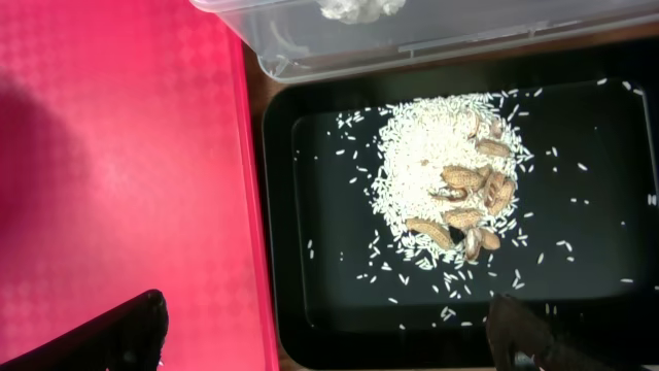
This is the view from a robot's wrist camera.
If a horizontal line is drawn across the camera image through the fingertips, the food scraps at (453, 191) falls above it.
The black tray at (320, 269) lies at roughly 251 mm from the camera.
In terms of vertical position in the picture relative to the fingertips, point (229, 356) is further down.
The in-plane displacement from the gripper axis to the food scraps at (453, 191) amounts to 88 mm to the right and 30 mm down.
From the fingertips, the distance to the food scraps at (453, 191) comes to 167 mm.
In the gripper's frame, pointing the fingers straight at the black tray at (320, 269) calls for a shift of 5 mm to the left and 91 mm down.
